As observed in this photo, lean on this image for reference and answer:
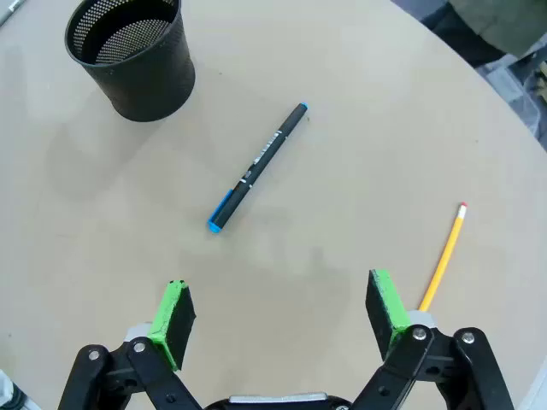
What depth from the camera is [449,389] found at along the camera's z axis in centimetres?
8.2

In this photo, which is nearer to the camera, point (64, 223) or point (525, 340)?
point (64, 223)

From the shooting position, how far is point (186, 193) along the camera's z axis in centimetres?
24.1

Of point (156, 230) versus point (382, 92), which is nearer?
point (156, 230)

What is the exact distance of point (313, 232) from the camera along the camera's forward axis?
253mm

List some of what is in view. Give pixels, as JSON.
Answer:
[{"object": "holder", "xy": [132, 55]}]

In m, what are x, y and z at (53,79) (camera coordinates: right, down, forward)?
(-0.218, -0.131, 0.229)

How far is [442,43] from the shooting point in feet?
0.961

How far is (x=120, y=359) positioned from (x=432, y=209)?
0.278 metres

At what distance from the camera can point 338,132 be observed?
263 mm

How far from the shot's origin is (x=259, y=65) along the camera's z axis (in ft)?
0.849

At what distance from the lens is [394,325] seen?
97mm

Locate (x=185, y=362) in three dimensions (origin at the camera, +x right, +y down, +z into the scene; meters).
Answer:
(-0.073, 0.125, 0.229)

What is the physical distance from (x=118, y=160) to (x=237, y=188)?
10.5 centimetres

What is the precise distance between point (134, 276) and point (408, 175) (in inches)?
10.11

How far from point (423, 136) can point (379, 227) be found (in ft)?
0.347

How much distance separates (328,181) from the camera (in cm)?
25.8
